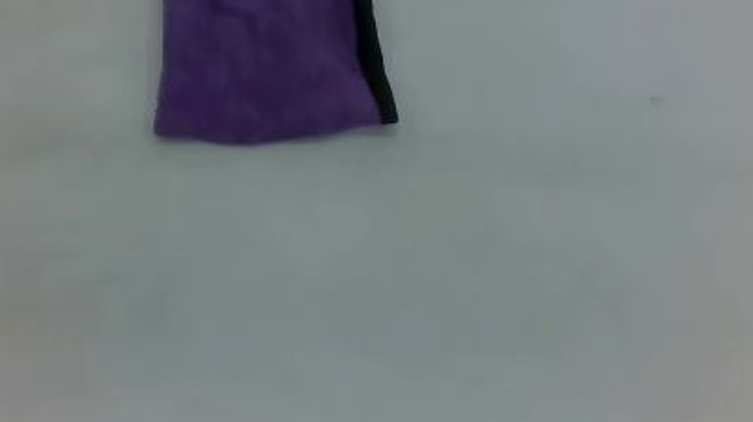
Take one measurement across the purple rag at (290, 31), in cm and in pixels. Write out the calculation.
Real span ≈ 10.6 cm
Endpoints: (165, 31), (376, 31)
Span in pixels = 376 - 165 = 211 px
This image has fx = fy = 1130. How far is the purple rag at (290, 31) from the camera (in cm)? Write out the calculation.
Depth = focal length · real span / span in pixels = 1130 · 10.6 / 211 = 56.8 cm
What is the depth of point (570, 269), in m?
0.521
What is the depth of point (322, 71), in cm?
55.7
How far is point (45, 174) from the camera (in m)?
0.541
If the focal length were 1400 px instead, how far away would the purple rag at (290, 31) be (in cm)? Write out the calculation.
Depth = focal length · real span / span in pixels = 1400 · 10.6 / 211 = 70.3 cm
